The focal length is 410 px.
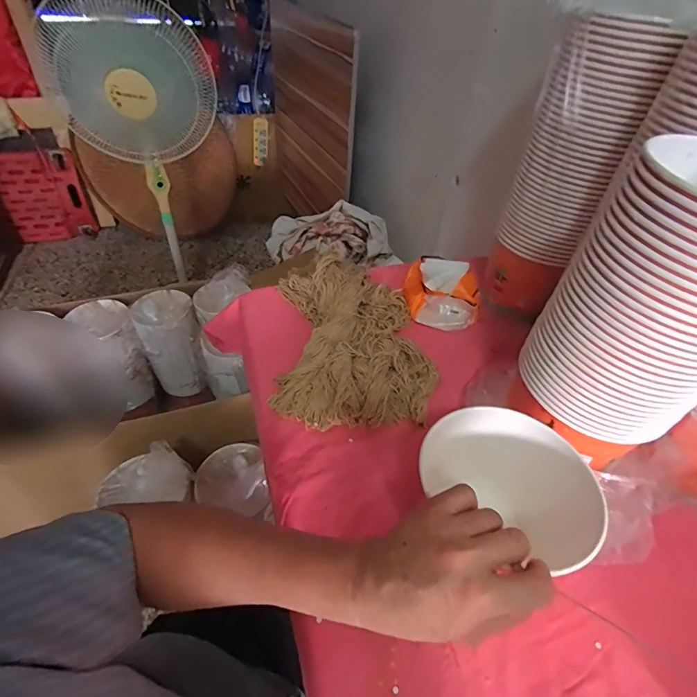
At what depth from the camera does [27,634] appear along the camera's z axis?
24.5cm

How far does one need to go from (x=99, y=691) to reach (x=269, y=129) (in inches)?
89.21

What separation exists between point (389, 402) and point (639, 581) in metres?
0.34

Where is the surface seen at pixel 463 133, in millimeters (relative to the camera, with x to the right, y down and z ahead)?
(294, -549, 1044)

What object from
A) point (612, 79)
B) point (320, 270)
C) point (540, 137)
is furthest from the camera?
point (320, 270)

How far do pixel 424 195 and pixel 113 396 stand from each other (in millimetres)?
1135

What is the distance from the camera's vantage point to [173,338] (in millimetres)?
1174

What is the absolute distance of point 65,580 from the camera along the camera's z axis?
288 mm

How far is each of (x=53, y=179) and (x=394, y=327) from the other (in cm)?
220.8

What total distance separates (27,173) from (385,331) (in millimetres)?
2247

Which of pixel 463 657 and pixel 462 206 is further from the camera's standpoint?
pixel 462 206

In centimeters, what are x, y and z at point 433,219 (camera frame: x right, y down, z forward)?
(25.7, -39.1, 123.7)

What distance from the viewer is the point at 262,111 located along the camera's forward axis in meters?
2.14

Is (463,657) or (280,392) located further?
(280,392)

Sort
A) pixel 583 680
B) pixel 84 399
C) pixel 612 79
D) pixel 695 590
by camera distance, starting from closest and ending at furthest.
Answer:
pixel 583 680, pixel 695 590, pixel 612 79, pixel 84 399

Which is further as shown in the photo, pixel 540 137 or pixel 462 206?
pixel 462 206

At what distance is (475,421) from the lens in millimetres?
434

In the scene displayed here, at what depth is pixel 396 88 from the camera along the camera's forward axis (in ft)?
3.73

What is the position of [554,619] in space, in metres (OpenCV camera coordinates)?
(0.211, 0.277, 0.418)

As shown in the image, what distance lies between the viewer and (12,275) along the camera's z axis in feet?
6.76

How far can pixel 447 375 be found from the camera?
0.82 m

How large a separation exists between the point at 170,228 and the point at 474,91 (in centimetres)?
119.6

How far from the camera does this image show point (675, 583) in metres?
0.44
